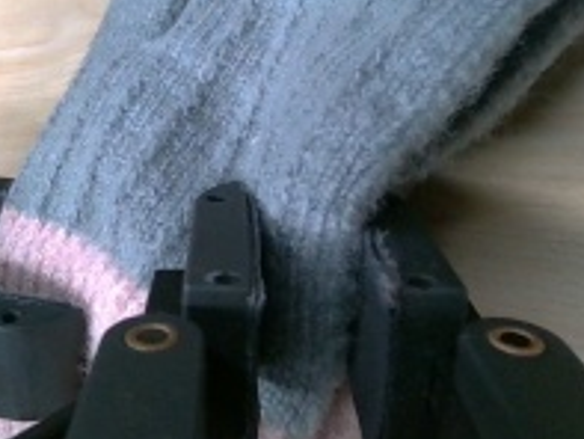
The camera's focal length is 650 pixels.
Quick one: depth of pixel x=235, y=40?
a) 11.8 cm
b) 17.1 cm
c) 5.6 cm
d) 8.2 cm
a)
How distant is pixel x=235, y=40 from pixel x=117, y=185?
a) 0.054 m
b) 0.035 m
b)
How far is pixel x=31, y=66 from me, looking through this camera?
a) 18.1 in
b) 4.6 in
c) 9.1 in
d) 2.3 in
c)
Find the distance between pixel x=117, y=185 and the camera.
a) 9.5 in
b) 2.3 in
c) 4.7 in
c)
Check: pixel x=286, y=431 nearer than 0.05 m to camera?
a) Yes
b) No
b)
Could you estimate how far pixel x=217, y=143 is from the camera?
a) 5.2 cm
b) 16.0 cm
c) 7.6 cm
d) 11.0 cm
d)
